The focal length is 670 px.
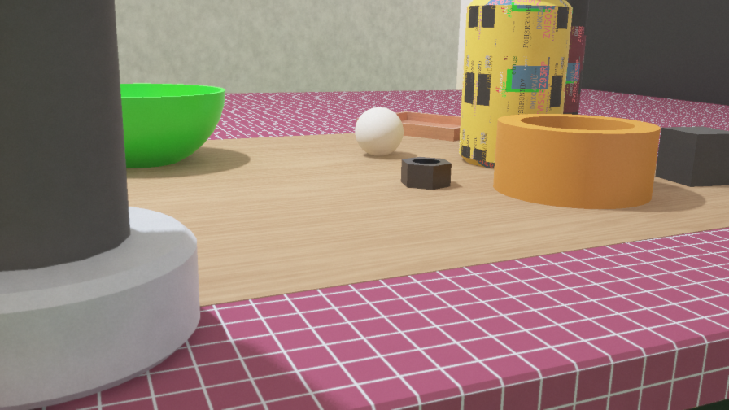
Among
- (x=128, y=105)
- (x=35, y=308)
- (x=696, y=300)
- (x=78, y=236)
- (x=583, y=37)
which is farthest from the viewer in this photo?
(x=583, y=37)

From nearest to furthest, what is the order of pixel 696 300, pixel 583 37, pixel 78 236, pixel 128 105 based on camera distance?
pixel 78 236, pixel 696 300, pixel 128 105, pixel 583 37

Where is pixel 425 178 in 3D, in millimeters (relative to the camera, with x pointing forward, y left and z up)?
(469, -43, 18)

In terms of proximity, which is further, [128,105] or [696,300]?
[128,105]

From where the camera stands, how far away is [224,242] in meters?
0.344

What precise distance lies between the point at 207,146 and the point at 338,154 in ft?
0.428

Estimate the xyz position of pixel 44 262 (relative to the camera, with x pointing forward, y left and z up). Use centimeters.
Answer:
(20.0, 9.5, -1.7)

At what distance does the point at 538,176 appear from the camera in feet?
1.420

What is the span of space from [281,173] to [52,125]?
0.322 m

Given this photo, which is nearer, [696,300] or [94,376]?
[94,376]

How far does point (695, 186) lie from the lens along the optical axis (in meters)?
0.497

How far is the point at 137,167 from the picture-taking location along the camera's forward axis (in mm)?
526

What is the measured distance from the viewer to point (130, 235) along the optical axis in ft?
0.764

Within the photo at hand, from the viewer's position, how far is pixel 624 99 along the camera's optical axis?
1.228 meters

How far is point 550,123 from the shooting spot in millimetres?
503

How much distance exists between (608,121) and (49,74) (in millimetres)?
400

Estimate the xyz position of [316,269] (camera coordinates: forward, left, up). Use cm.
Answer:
(30.6, 2.2, -2.9)

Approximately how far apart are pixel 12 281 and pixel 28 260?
0.034ft

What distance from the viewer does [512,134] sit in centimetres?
44.5

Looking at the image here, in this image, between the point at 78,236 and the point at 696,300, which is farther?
the point at 696,300

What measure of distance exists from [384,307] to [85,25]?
14.6cm

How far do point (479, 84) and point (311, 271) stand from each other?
29.2cm

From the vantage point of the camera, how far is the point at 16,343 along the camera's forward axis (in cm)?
18.0
